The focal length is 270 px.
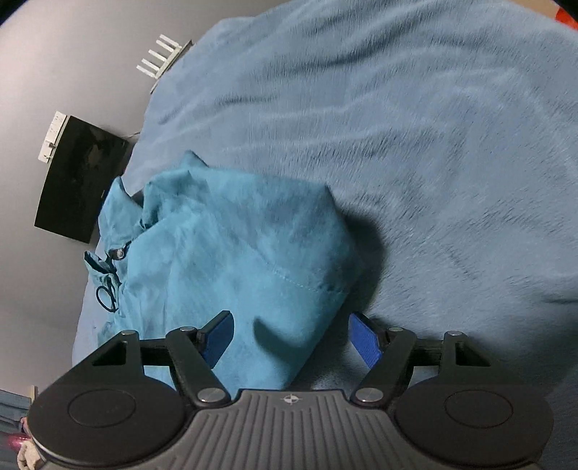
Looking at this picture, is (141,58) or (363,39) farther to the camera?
(141,58)

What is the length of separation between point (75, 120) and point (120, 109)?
0.363 meters

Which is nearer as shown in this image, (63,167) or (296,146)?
(296,146)

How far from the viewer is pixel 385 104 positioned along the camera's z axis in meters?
0.197

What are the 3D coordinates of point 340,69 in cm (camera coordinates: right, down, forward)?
(5.5, -19.6, 23.3)

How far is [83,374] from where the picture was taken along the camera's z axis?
54 millimetres

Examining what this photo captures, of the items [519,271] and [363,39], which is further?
[363,39]

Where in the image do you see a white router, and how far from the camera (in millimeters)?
(163, 60), 1439 millimeters

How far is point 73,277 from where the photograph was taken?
1787mm

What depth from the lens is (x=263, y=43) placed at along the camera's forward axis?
0.317 m

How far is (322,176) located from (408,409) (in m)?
0.203

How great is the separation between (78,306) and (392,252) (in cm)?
269.5

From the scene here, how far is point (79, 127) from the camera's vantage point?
1.283 meters

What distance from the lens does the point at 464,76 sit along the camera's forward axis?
14.8cm

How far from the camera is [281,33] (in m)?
0.293

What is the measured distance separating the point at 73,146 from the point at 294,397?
6.855 ft

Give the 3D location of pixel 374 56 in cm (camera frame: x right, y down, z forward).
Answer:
(8.7, -20.0, 20.9)

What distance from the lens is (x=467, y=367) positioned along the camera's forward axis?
61mm
